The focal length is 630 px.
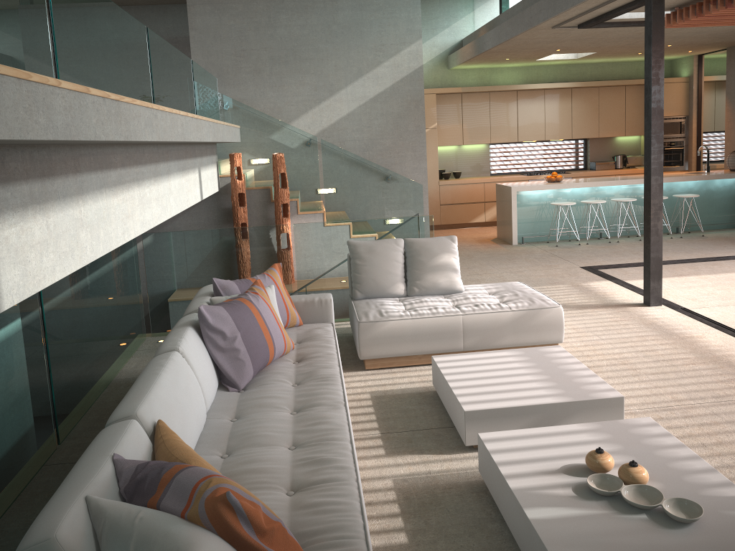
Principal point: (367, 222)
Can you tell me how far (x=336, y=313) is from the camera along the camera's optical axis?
608 cm

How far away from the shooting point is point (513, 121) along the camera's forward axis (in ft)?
38.8

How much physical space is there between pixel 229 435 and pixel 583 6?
5.52m

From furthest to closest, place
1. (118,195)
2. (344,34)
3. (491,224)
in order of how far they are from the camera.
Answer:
(491,224), (344,34), (118,195)

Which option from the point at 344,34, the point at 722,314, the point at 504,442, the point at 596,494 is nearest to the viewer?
the point at 596,494

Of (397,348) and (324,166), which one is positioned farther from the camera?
(324,166)

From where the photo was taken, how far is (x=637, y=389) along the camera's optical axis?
165 inches

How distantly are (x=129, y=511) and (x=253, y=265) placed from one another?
4212 millimetres

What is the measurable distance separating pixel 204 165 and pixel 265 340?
11.5 ft

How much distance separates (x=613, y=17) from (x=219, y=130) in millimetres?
4404

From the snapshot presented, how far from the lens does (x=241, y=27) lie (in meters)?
8.97

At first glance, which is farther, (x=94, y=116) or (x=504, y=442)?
(x=504, y=442)

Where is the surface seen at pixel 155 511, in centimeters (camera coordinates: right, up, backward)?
(-59, -81, -178)

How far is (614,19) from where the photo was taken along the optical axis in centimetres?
729

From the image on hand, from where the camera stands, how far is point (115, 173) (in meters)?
3.57

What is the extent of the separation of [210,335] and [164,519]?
1.83 m

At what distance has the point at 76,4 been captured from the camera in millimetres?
2869

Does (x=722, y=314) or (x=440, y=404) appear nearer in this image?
(x=440, y=404)

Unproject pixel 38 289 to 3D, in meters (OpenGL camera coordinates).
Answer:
(-1.29, -0.26, -2.48)

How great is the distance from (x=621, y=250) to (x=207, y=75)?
5.99 m

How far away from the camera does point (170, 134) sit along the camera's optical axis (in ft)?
12.2

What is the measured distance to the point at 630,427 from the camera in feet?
10.3

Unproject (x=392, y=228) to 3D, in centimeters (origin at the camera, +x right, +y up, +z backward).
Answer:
(24, -6, -602)
